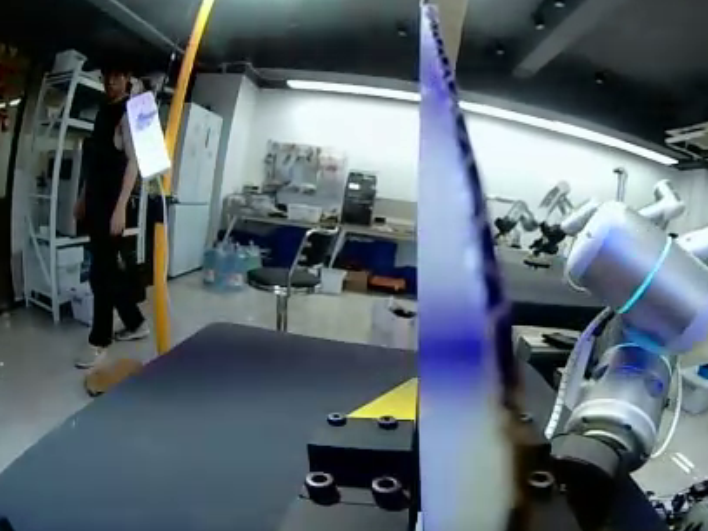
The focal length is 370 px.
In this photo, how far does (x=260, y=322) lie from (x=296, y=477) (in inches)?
109.08

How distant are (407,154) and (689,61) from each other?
3.84m

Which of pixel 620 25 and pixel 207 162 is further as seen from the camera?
pixel 207 162

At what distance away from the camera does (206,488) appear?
0.29 meters

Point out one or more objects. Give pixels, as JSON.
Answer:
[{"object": "cardboard", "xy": [454, 275]}]

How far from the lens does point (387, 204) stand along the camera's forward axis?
476.9cm

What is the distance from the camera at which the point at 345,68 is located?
14.413 feet

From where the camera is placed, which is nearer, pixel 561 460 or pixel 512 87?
pixel 561 460

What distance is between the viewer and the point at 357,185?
14.485 ft

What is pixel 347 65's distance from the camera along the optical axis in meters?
4.39

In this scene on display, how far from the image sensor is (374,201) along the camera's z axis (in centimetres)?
476.3

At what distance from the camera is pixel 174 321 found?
2705 millimetres

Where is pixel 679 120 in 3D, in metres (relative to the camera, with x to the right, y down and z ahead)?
(4.505, -2.081, 3.378)

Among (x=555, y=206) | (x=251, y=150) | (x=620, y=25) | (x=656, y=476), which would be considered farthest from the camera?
(x=251, y=150)

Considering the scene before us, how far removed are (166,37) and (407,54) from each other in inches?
128.79

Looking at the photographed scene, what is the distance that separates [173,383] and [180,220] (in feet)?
12.26

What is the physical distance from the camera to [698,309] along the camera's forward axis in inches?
8.92

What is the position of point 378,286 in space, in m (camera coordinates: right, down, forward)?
(0.284, 0.245, 4.337)
